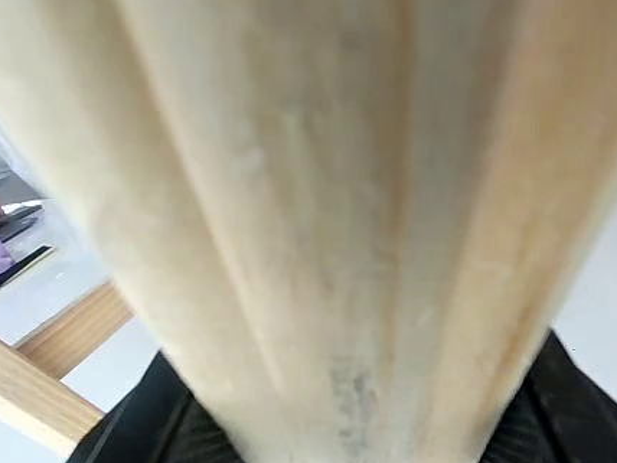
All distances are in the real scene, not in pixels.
From the spot at pixel (317, 55) to the spot at pixel (268, 188) it is 1.3 centimetres.
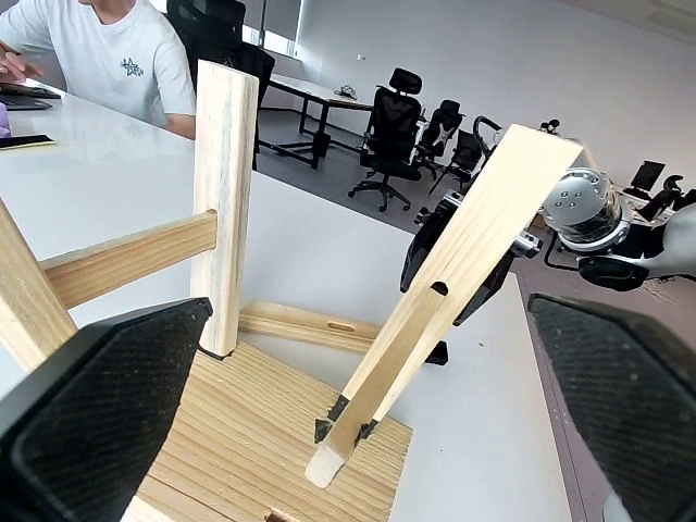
From the spot at pixel (96, 482) to the spot at pixel (162, 49) it is 121.7 centimetres.
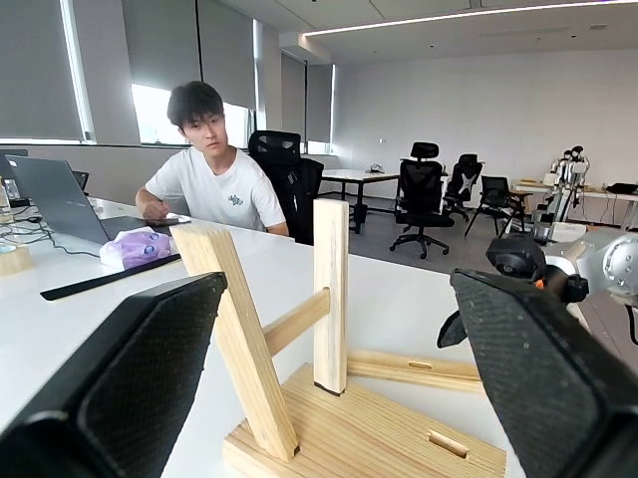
From the spot at pixel (419, 460) to the spot at pixel (377, 389) it is 11.7 centimetres.
